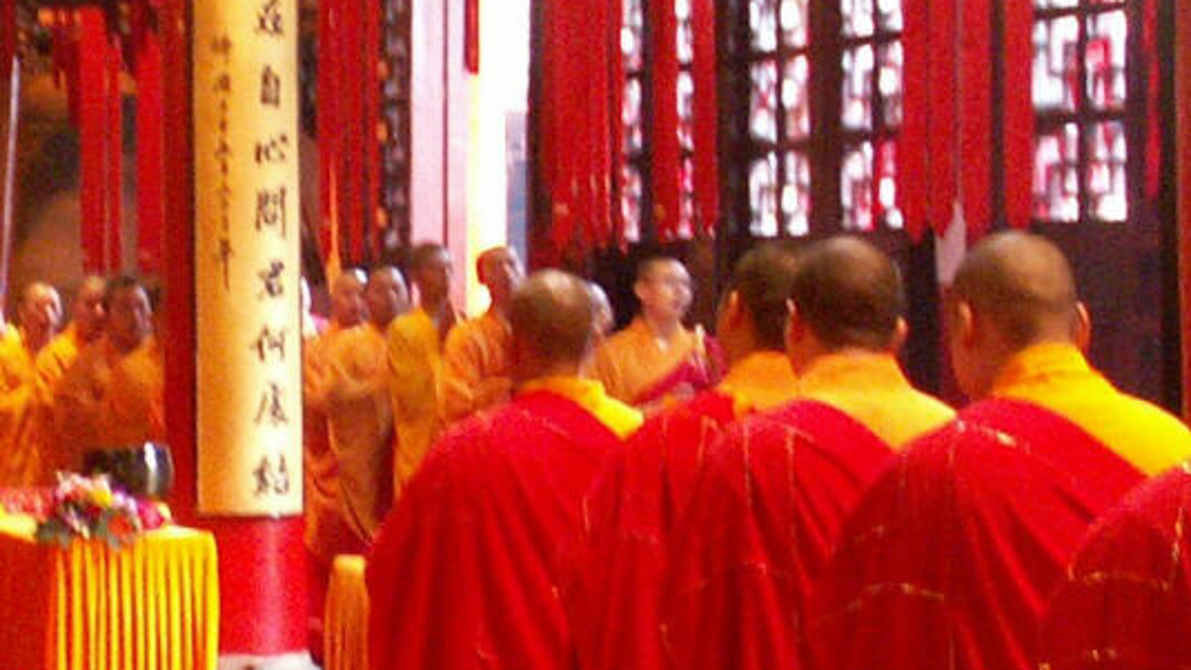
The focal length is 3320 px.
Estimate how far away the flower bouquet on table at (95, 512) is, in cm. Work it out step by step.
Endpoints: (39, 505), (170, 519)
True size ≈ 35.6 cm
Apparent size = √((170 − 39)² + (519 − 505)²) = 132 px
Depth = focal length × true size / apparent size = 3320 × 35.6 / 132 = 895.4 cm
